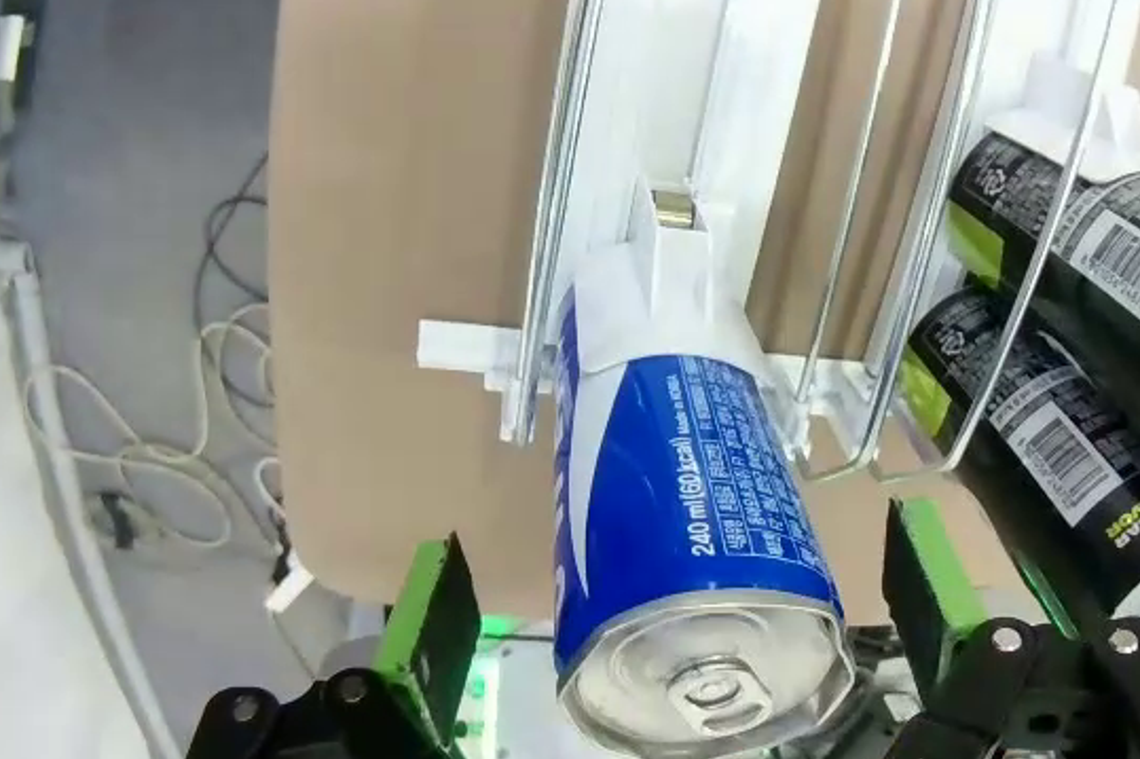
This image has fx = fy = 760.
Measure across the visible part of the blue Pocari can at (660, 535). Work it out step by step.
True span ≈ 4.7 cm
Opposite edges: (557, 535), (813, 535)
Span in pixels = 813 − 557 = 256 px
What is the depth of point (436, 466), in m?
0.27
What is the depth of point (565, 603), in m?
0.13
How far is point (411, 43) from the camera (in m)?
0.20
